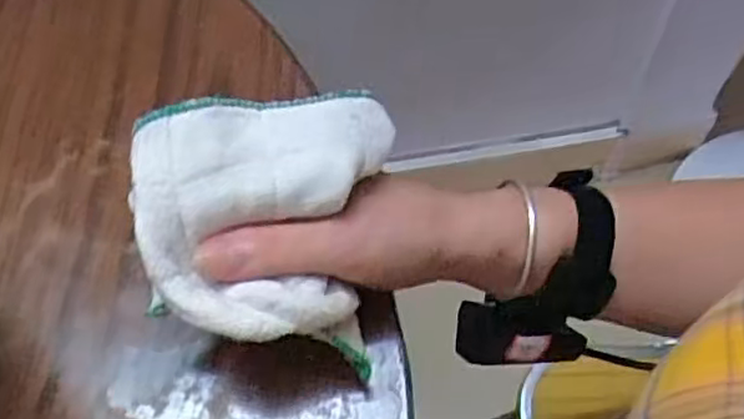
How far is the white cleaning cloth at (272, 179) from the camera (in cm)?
31.6
